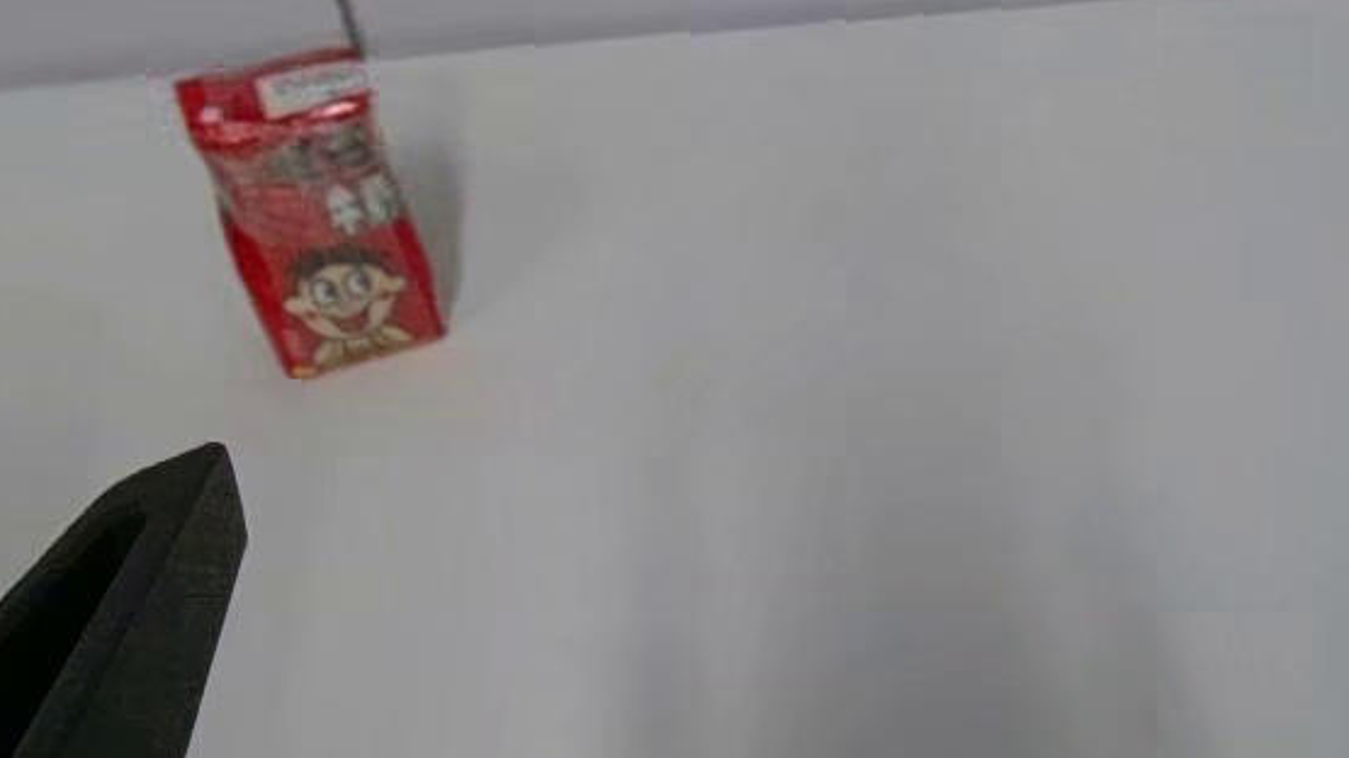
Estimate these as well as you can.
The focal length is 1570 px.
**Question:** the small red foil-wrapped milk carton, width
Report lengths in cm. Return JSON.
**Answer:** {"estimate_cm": 4.5}

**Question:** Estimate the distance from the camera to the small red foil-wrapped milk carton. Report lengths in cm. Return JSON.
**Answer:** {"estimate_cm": 37.5}

